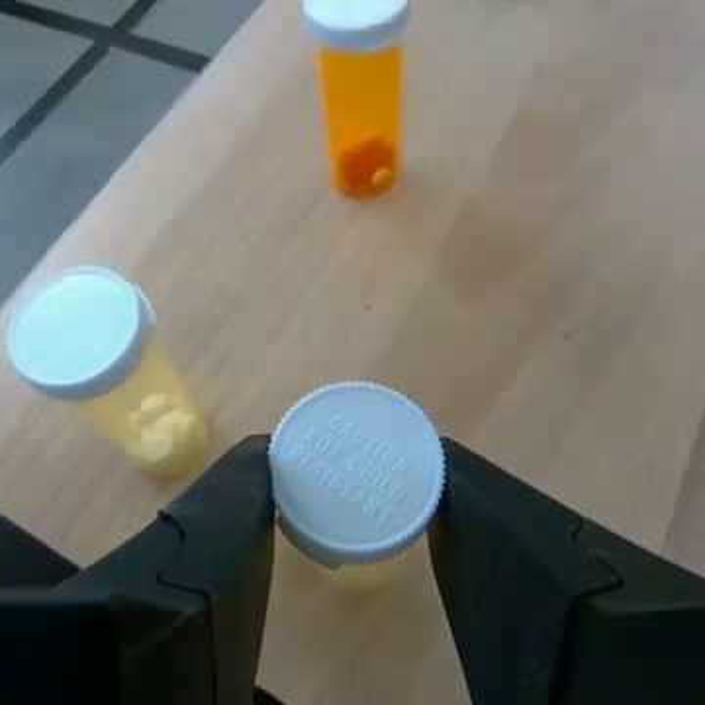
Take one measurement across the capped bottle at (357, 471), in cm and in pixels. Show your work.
Physical size ≈ 2.8 cm
Endpoints: (345, 383), (371, 563)
Size in the image = √((371 − 345)² + (563 − 383)²) = 182 px
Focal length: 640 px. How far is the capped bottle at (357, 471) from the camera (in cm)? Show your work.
Distance = focal length × physical size ÷ size in the image = 640 × 2.8 ÷ 182 = 9.8 cm
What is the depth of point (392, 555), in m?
0.09
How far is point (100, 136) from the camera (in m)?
1.66
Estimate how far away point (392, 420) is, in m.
0.10
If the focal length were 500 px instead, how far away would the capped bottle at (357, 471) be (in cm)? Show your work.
Distance = focal length × physical size ÷ size in the image = 500 × 2.8 ÷ 182 = 7.7 cm
